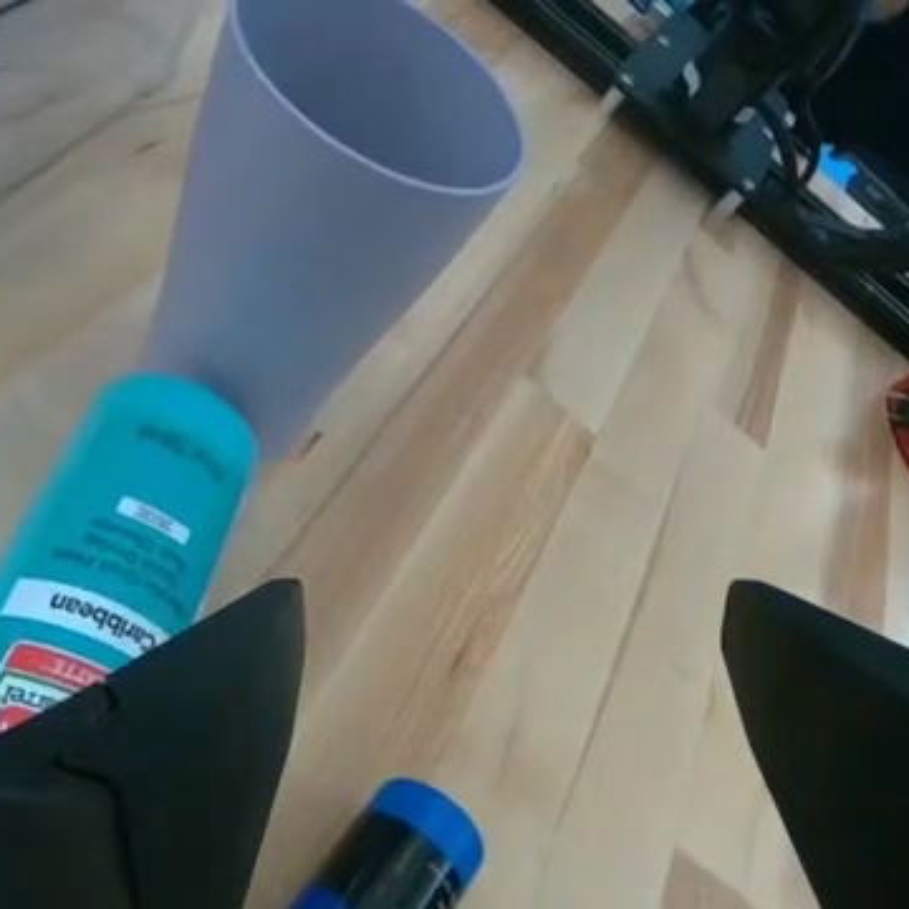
Estimate how much forward motion is left before the fingertips draw level with the blue bottle @ [102, 579]. I need it in centimeters. Digits only.
=> 6.3
The gripper must shift which way to line up with the blue bottle @ [102, 579], left or right?
=> left
